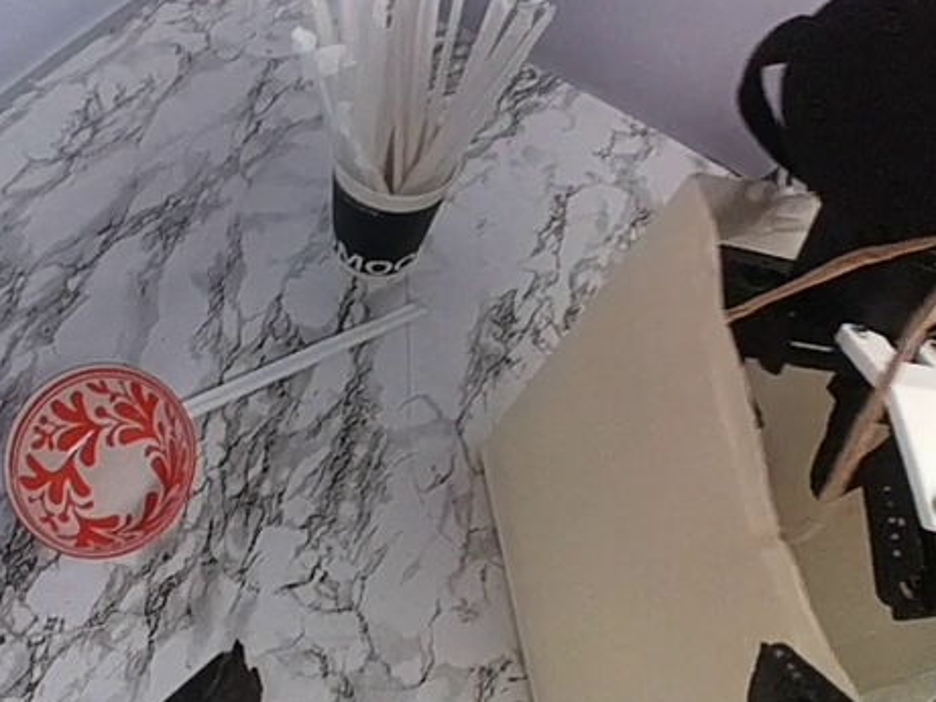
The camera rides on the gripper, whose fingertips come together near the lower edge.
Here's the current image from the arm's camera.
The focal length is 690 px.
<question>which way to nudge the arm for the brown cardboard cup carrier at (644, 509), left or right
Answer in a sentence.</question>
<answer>To center on the brown cardboard cup carrier at (644, 509), the arm must translate right.</answer>
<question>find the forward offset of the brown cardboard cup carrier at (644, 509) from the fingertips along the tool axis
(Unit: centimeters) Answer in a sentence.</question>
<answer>Along the gripper's pointing direction, the brown cardboard cup carrier at (644, 509) lies ahead of the fingertips by 14.6 cm.</answer>
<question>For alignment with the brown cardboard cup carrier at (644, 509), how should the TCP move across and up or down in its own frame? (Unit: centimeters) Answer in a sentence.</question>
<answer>To center the brown cardboard cup carrier at (644, 509) on the tool axis, the gripper moves 5.6 cm to the right and 8.3 cm down.</answer>
